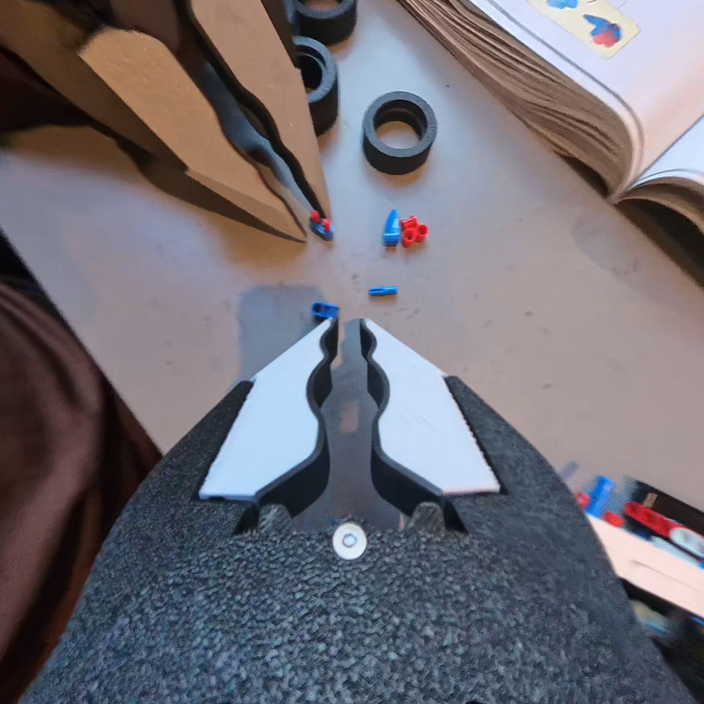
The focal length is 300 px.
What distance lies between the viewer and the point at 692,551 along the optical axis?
12.5 centimetres

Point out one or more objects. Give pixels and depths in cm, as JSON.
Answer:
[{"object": "loose tyre", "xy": [399, 137], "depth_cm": 18.3}, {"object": "book", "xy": [571, 95], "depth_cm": 15.8}, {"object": "blue pin", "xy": [382, 291], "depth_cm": 16.7}, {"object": "red connector", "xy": [414, 231], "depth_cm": 16.8}]

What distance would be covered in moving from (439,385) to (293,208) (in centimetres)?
14.2

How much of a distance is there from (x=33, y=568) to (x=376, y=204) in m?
0.255

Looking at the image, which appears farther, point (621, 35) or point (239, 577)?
point (621, 35)

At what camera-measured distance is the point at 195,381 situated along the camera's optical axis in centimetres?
16.6

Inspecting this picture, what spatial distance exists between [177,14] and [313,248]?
0.331 feet

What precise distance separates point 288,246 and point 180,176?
0.258 feet

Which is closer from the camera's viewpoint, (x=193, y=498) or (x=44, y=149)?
(x=193, y=498)

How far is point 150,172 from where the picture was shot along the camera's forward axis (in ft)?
0.582

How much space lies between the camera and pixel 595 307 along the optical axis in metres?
0.173

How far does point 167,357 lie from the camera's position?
6.56 inches

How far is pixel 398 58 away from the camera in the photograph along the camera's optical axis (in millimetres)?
188

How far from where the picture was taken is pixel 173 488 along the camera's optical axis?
6.4 cm

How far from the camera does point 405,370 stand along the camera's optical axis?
10.1 centimetres

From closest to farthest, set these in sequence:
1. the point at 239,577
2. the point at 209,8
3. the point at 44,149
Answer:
the point at 239,577, the point at 209,8, the point at 44,149

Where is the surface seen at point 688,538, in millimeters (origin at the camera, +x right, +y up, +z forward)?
(146, -81, 129)

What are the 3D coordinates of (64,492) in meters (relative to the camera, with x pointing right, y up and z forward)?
(-0.151, -0.074, 0.155)
